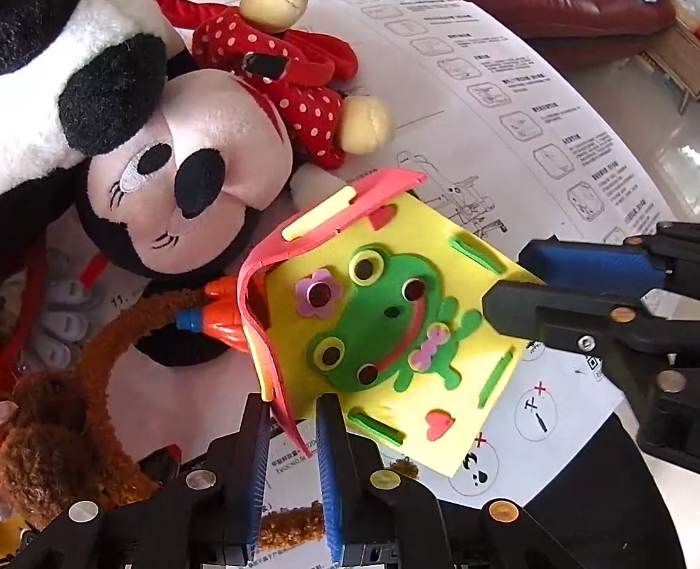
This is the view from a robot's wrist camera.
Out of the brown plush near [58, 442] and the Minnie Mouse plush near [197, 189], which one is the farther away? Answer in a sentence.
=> Between the brown plush near [58, 442] and the Minnie Mouse plush near [197, 189], the more distant from the lens is the Minnie Mouse plush.
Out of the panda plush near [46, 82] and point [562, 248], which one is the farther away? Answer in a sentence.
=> Between the panda plush near [46, 82] and point [562, 248], the more distant from the lens is point [562, 248].
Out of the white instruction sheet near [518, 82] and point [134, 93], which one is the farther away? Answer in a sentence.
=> Between the white instruction sheet near [518, 82] and point [134, 93], the more distant from the lens is the white instruction sheet near [518, 82].
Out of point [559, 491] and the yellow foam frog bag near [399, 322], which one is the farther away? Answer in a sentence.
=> Between point [559, 491] and the yellow foam frog bag near [399, 322], the more distant from the lens is point [559, 491].
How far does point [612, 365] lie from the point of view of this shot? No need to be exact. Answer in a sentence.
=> The camera sees point [612, 365] at a depth of 8 centimeters.
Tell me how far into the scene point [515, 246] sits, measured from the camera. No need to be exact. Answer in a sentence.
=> From the lens, point [515, 246] is about 23 centimeters away.
